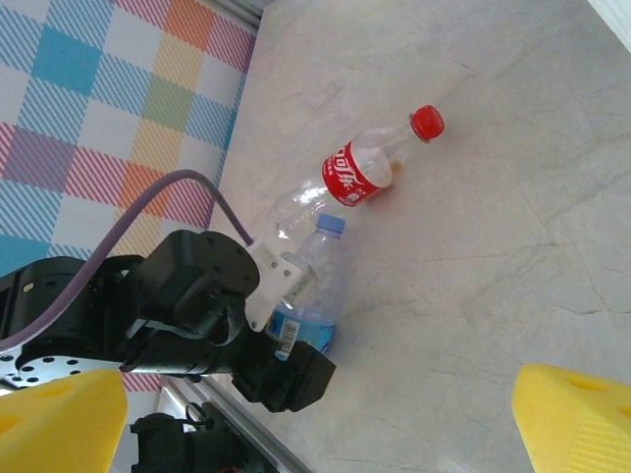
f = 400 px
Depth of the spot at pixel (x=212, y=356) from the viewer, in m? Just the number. 0.328
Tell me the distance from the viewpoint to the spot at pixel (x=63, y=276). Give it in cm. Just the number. 26.5
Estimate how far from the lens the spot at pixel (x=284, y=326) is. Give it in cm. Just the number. 37.2
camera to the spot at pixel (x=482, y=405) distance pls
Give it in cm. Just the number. 31.2
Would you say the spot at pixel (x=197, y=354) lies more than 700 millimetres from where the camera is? No.
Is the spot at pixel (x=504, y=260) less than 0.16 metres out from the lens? No.
